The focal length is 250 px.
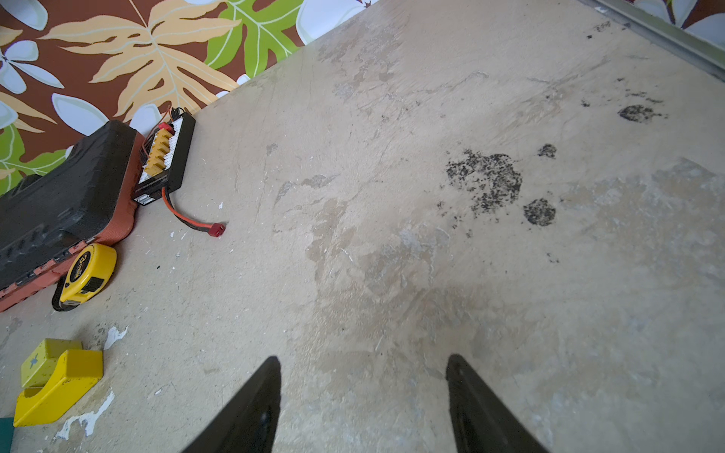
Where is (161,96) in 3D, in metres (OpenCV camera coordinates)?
(-0.342, -0.206, 0.435)

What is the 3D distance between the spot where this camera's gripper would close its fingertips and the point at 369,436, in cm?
8.8

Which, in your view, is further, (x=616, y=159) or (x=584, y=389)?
(x=616, y=159)

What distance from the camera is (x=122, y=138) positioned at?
37.4 centimetres

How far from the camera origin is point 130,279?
296 millimetres

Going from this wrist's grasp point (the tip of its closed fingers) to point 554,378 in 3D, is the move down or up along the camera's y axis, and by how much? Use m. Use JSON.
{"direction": "down", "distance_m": 0.025}

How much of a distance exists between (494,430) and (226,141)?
0.40m

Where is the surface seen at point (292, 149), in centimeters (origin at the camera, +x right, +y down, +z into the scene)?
(-8.0, -8.2, 29.4)

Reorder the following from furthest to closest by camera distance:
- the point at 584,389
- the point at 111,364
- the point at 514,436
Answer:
the point at 111,364
the point at 584,389
the point at 514,436

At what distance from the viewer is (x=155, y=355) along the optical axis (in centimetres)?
23.4

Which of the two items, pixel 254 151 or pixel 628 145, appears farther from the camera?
pixel 254 151

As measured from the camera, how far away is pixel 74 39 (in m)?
0.36

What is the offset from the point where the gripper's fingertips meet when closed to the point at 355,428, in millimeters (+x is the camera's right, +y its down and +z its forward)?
(-3, 65, 61)

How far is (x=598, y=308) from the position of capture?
0.459 ft

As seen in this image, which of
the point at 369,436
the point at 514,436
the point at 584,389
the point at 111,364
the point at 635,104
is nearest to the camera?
the point at 514,436

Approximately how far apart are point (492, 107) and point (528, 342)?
0.577ft

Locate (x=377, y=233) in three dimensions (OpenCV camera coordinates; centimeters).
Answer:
(1.3, 0.6, 20.8)

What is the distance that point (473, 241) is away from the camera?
17.8cm

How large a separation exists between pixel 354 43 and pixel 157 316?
1.250 ft

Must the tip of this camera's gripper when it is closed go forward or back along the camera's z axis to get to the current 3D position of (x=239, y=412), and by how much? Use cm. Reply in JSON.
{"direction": "back", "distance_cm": 2.5}

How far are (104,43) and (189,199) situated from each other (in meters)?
0.27

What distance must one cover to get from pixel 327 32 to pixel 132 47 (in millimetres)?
289

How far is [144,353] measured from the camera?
0.787 feet

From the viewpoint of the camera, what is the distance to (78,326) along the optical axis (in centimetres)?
29.3

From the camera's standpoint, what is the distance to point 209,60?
41.3cm

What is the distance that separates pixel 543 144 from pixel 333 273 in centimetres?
18.5
